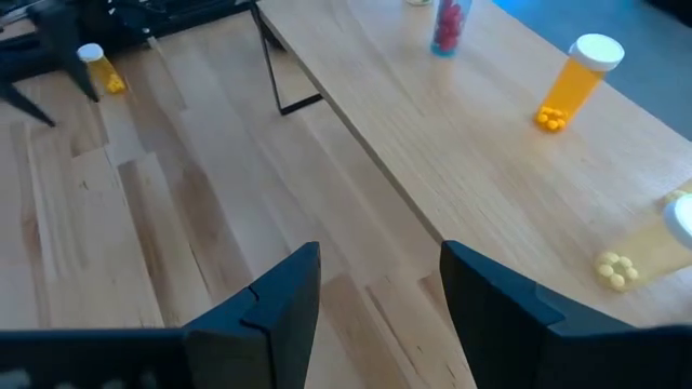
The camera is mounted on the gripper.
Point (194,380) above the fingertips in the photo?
No.

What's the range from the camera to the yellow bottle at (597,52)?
0.200m.

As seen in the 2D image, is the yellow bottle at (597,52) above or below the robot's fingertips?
Above.

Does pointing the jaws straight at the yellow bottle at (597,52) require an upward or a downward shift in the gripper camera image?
Up.

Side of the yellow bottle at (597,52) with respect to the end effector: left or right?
Right.

